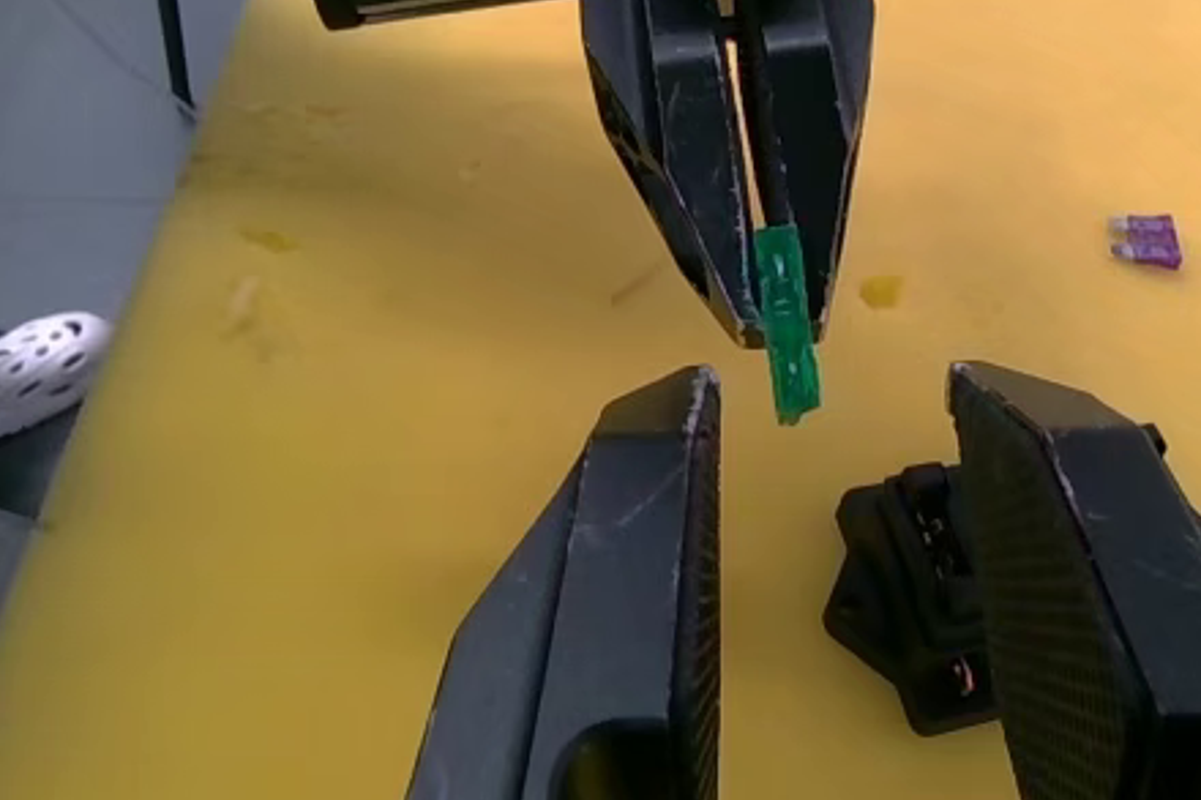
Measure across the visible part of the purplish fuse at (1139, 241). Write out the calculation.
True span ~ 1.9 cm
Opposite edges: (1109, 241), (1177, 241)
Span in pixels = 1177 - 1109 = 68 px
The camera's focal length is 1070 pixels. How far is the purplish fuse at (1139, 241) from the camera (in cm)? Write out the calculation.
Depth = focal length * true span / span in pixels = 1070 * 1.9 / 68 = 29.9 cm
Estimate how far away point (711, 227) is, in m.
0.117
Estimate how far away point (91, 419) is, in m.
0.222
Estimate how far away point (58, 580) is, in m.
0.200
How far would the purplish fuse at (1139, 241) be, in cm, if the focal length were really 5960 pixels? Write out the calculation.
Depth = focal length * true span / span in pixels = 5960 * 1.9 / 68 = 166.5 cm
